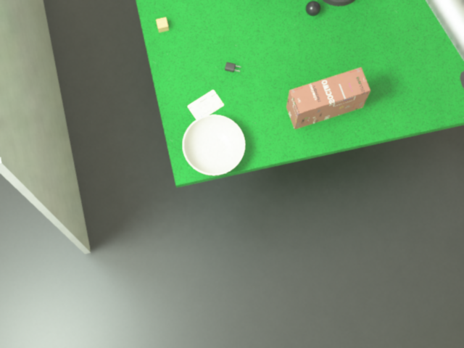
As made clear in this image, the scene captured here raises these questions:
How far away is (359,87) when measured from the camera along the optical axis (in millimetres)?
2301

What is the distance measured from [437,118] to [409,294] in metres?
0.76

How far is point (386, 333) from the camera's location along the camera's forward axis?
2924 millimetres

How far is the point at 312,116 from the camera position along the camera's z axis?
2353 mm

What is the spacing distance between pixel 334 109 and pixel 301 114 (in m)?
0.11

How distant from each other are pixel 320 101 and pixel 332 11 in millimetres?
349

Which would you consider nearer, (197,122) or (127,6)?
(197,122)

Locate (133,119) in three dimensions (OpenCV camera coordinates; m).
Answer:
(-0.345, -0.191, 3.099)

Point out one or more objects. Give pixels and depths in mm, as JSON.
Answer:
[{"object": "card", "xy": [205, 105], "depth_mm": 2436}, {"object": "block", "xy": [162, 25], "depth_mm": 2463}]

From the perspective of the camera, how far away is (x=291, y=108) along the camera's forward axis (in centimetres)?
236.7

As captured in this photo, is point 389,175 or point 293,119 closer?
point 293,119

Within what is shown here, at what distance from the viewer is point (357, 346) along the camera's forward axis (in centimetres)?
291.4

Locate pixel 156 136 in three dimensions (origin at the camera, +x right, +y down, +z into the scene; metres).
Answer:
(-0.263, -0.130, 3.084)

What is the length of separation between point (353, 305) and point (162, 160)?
2.663ft

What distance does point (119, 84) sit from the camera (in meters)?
3.13

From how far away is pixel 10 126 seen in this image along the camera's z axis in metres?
2.01

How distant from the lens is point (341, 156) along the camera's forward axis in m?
3.07
